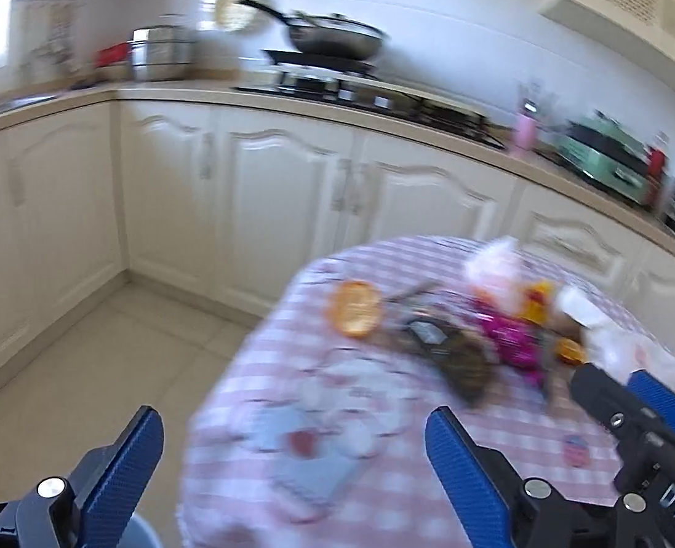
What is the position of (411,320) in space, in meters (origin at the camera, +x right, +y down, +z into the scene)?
(0.060, 0.036, 0.300)

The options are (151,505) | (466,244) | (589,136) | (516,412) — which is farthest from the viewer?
(589,136)

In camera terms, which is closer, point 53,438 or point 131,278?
point 53,438

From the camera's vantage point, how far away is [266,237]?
1104mm

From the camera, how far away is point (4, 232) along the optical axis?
2.408ft

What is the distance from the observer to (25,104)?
0.763 m

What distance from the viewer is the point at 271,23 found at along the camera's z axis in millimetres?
1293

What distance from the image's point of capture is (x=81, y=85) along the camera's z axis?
1.108 meters

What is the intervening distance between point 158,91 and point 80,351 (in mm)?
872

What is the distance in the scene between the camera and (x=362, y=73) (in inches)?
43.90

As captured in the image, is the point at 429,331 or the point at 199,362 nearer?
the point at 429,331

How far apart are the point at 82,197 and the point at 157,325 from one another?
1.704 ft

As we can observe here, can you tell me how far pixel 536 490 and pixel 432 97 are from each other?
3.445ft

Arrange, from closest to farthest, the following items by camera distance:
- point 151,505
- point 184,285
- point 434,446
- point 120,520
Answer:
point 120,520 → point 434,446 → point 151,505 → point 184,285

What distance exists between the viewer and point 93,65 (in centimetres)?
133.0

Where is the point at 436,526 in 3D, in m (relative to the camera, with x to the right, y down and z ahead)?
(0.057, 0.130, 0.164)

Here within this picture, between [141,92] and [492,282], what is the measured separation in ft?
3.719

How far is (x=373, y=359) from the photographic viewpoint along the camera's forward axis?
0.883 feet

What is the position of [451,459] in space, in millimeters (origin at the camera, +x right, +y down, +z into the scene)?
(34, 52, 96)

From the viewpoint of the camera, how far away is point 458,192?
2.907 ft

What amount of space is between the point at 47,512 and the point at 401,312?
300 mm

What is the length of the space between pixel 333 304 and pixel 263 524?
0.174 meters
